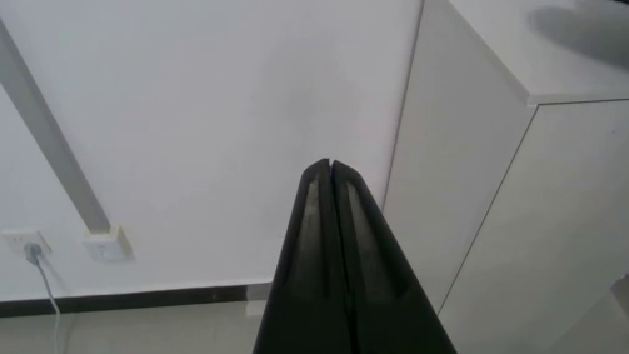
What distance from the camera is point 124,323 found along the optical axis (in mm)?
975

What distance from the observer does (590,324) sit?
870mm

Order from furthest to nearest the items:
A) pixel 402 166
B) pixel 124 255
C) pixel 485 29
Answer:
pixel 124 255
pixel 402 166
pixel 485 29

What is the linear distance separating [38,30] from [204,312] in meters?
0.708

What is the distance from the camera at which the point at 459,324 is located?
61.5 cm

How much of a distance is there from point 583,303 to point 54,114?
2.787 feet

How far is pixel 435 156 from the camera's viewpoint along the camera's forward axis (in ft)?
1.772

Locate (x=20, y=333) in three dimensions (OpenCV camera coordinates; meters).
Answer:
(-0.708, 0.377, 0.951)

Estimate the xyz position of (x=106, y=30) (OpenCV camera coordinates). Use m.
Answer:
(-0.274, -0.193, 0.541)

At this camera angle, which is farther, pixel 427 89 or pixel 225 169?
pixel 225 169

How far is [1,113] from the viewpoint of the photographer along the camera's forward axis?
0.603 metres

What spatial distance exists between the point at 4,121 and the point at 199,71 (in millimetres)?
316

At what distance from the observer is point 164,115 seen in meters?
0.637

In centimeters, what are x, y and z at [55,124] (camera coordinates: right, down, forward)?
(-40.1, -8.1, 62.6)

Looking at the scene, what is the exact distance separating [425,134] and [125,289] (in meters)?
0.778

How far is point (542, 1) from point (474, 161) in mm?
191

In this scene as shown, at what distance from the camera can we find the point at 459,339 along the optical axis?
0.660m

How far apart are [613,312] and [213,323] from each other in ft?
2.908

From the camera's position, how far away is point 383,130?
0.700 m

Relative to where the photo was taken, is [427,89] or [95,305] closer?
[427,89]

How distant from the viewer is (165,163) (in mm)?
700

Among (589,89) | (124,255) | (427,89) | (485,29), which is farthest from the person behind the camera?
(124,255)

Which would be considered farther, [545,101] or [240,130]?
[240,130]
